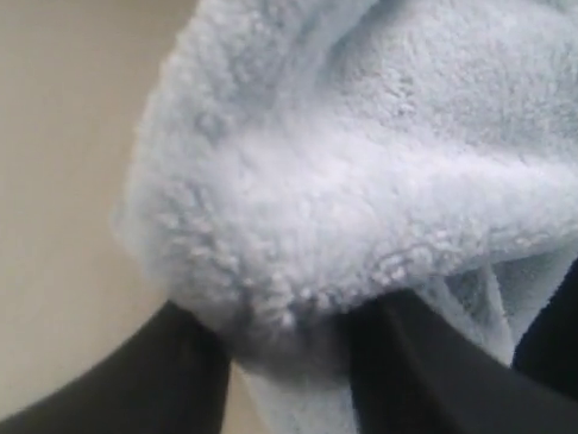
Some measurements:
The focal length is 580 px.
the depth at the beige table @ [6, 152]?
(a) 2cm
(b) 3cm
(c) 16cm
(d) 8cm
c
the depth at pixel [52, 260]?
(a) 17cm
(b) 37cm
a
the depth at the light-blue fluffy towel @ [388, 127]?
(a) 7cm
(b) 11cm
b
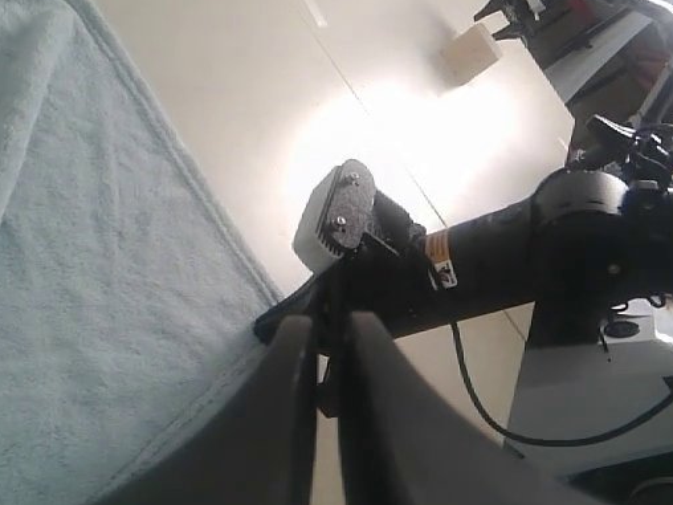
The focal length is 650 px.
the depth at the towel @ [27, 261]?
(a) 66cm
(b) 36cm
b
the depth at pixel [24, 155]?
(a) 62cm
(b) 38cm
b
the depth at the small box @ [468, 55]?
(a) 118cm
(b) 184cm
a
